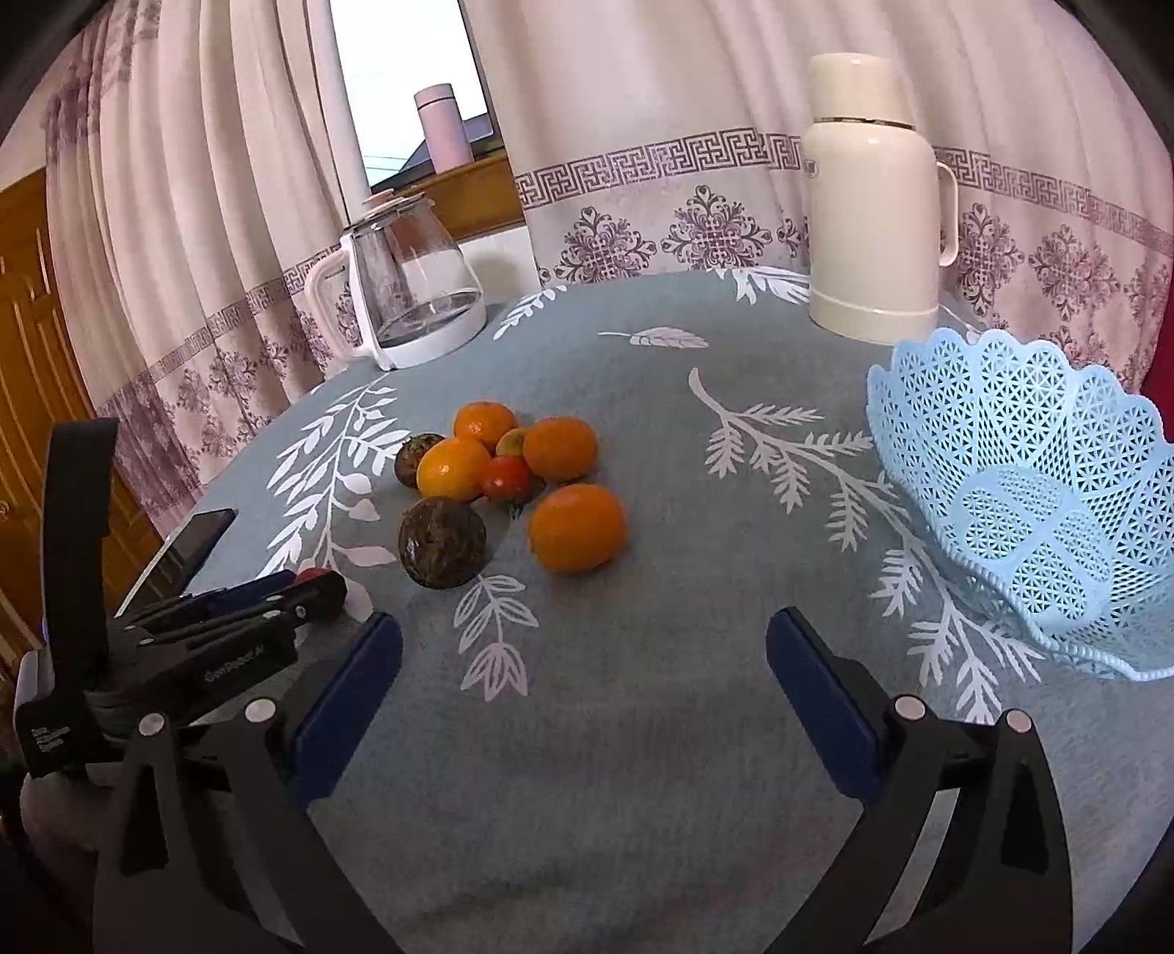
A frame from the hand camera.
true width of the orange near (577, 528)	4.1 cm.
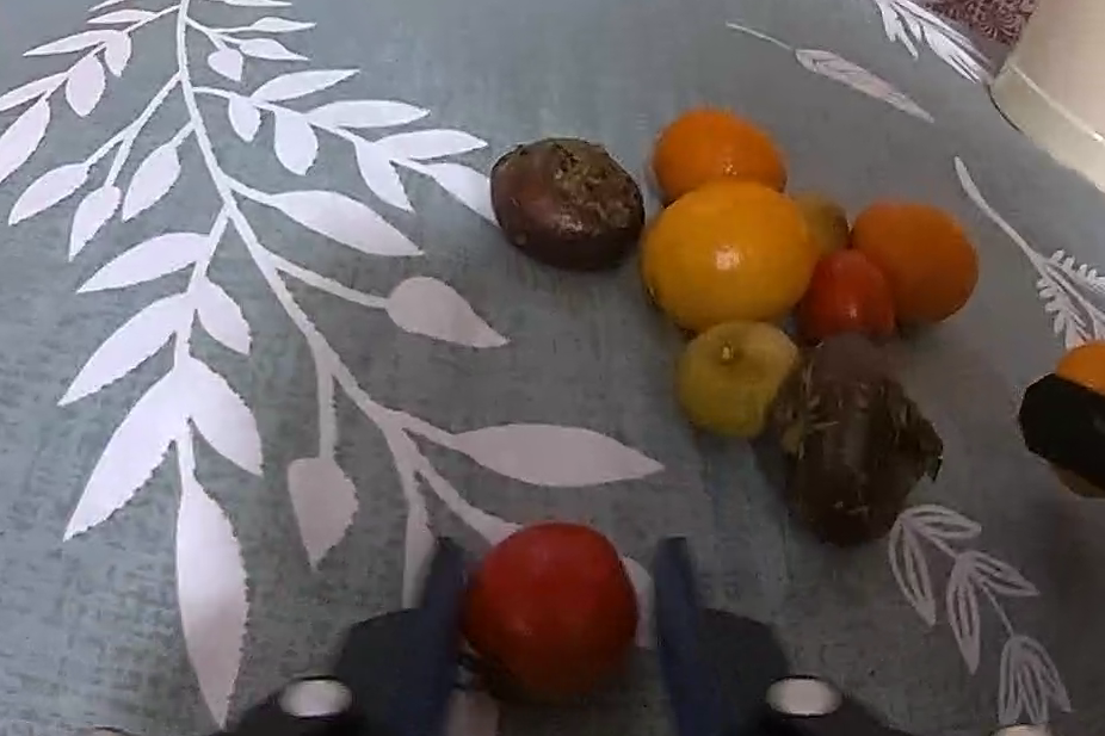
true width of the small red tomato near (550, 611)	2.6 cm.
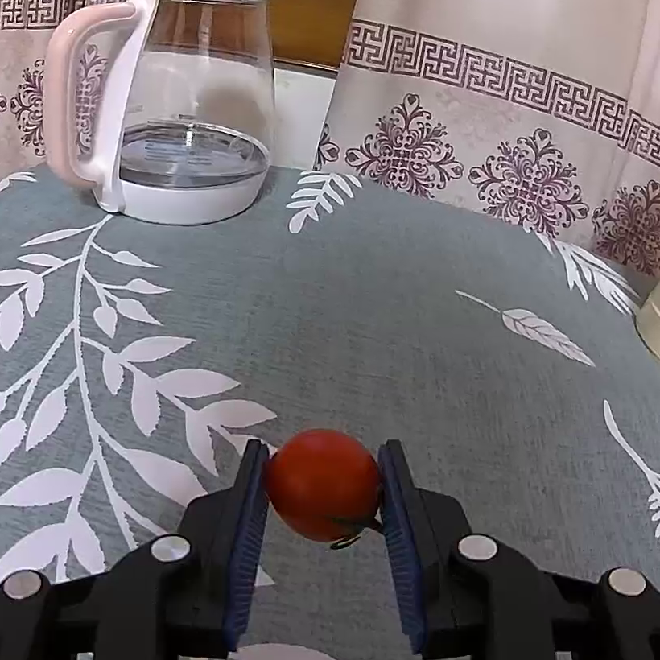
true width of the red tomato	2.5 cm.
